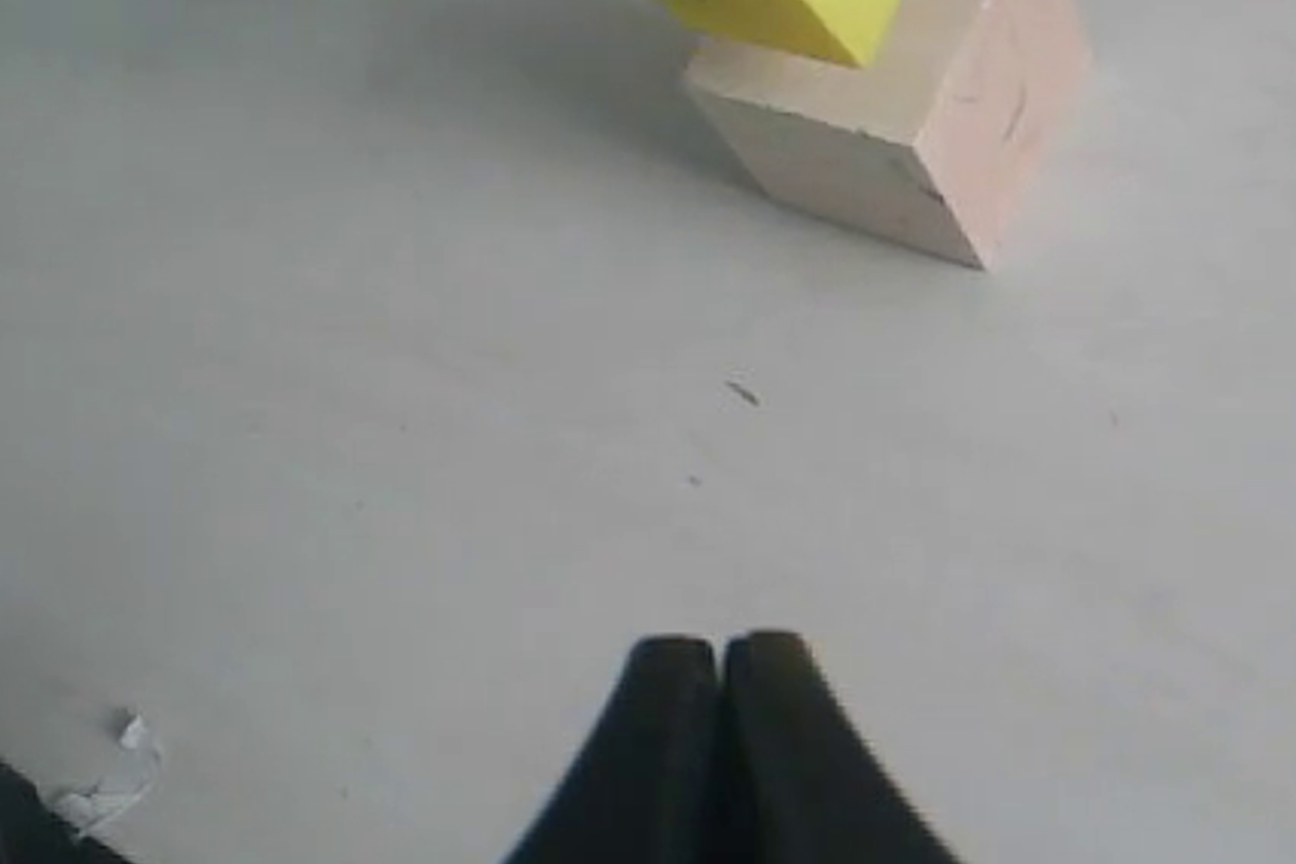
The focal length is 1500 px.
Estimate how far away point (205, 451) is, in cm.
56.3
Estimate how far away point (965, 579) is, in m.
0.424
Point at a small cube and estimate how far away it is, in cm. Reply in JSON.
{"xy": [911, 147], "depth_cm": 39.5}
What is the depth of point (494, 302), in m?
0.534
